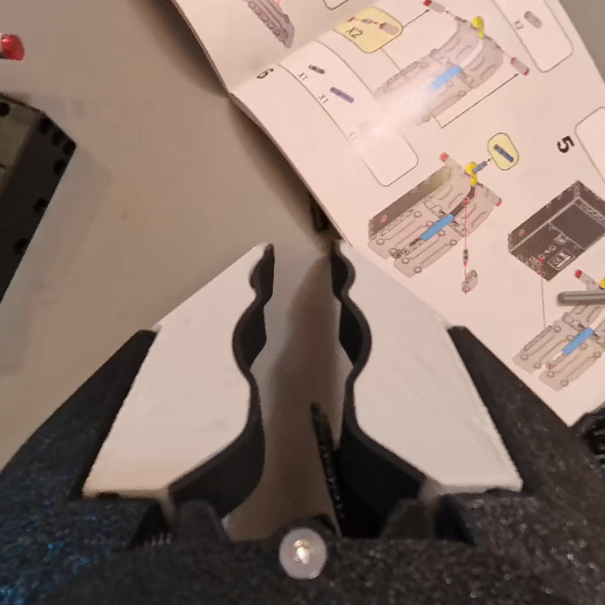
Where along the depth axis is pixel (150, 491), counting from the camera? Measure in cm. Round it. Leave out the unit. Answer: 6
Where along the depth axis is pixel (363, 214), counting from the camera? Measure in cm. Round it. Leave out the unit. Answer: 15
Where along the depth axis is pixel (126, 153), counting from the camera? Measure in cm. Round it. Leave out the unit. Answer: 16
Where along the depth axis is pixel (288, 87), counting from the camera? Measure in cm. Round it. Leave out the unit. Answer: 15
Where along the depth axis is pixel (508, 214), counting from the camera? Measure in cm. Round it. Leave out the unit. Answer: 16
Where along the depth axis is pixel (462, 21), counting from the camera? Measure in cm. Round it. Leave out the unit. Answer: 16
